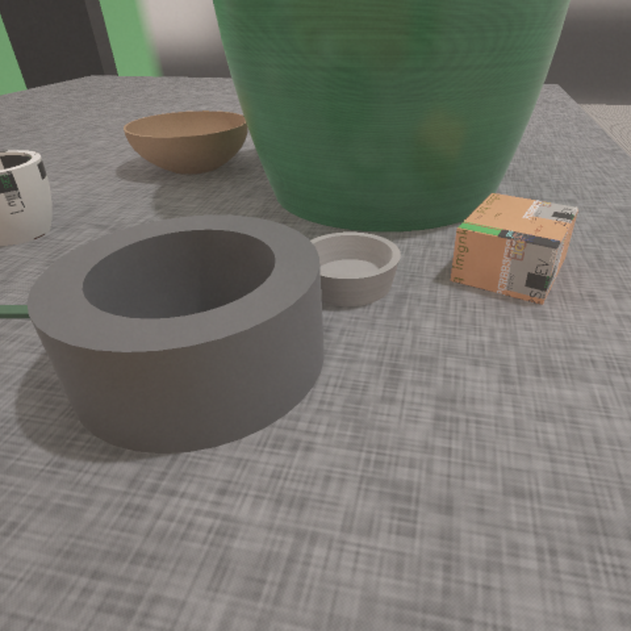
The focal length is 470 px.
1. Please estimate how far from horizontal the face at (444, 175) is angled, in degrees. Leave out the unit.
75
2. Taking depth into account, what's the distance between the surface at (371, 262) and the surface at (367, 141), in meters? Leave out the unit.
0.073
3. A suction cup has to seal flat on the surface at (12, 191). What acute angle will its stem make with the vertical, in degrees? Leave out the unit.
86
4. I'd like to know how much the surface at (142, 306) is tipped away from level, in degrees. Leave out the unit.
90
